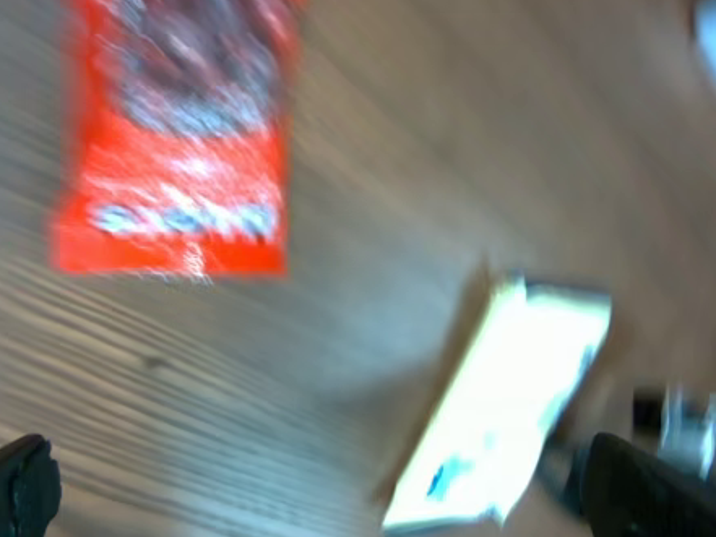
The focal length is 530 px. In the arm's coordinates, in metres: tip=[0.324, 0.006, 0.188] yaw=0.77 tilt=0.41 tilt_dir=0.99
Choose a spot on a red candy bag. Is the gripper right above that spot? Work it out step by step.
Red candy bag: pixel (184, 44)
Spot straight below the gripper: (172, 219)
Gap right in the picture ≈ 0.009 m
Gap up in the picture ≈ 0.077 m
Picture right, in the arm's axes = (cos(yaw), sin(yaw)) = (cos(0.77), sin(0.77)) = (0.718, 0.696)
Picture up, in the arm's axes = (-sin(yaw), cos(yaw)) = (-0.696, 0.718)
Move = gap right × picture right + gap up × picture up = 0.009 × (0.718, 0.696) + 0.077 × (-0.696, 0.718) = (-0.047, 0.062) m
Target = tip + move = (0.324, 0.006) + (-0.047, 0.062) = (0.277, 0.068) m
Distance to move = √((-0.047)² + 0.062²) = 0.078 m
Lined up (within 0.02 m)? 0.078 ≥ 0.02, so no
